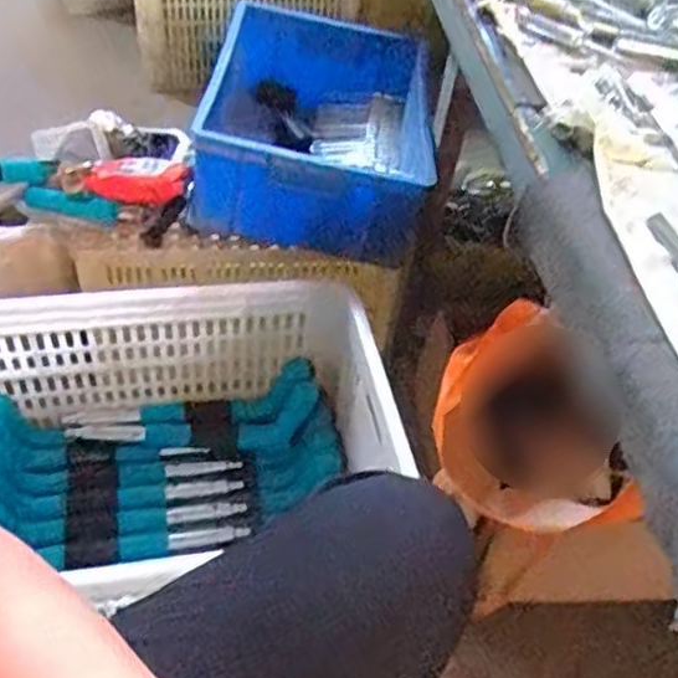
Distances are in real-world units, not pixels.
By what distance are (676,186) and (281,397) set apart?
57.5cm

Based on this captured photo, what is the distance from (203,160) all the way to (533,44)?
418mm

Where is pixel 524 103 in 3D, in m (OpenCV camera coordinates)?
(0.176, -0.223, 0.717)

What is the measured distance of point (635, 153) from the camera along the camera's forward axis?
2.166 feet

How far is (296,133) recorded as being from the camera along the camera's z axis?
48.83 inches

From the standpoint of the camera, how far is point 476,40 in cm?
84.3

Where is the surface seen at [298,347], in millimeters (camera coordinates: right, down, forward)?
(-55, 11, 1036)

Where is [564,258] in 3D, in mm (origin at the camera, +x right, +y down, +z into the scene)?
(174, -62, 583)

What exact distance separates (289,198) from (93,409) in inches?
15.27

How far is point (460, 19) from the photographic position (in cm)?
88.9

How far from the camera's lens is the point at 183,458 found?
102.7 cm

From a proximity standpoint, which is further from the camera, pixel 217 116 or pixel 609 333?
pixel 217 116

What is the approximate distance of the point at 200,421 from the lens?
1048 mm

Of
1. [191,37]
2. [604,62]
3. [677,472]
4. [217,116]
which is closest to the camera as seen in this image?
[677,472]

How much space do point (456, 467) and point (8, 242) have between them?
0.651 meters

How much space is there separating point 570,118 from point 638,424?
32.6 cm

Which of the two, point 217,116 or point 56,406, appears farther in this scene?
point 217,116

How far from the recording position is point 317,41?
1168 mm

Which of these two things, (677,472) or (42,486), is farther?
(42,486)

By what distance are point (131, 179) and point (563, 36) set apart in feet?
1.782

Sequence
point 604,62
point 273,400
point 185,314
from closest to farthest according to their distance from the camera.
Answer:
point 604,62 → point 185,314 → point 273,400

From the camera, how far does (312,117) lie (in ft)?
4.069

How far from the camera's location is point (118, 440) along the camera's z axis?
1.007 metres
